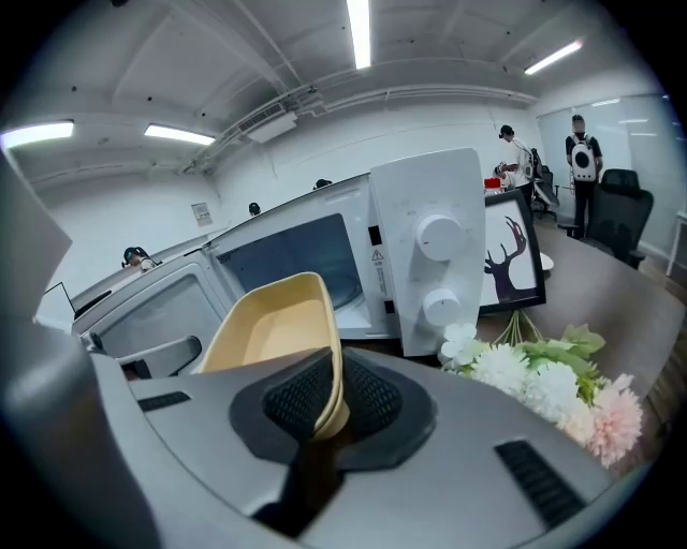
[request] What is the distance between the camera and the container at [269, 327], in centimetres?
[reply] It's 17.3 cm away.
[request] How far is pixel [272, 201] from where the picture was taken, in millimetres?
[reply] The depth is 3516 mm.
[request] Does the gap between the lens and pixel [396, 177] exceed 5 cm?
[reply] Yes
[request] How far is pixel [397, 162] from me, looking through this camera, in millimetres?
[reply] The depth is 117 mm.
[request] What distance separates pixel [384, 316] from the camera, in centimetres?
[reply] Somewhere near 23.3 cm.
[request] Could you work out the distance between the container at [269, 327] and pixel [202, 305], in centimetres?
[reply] Straight line: 22.3 cm.
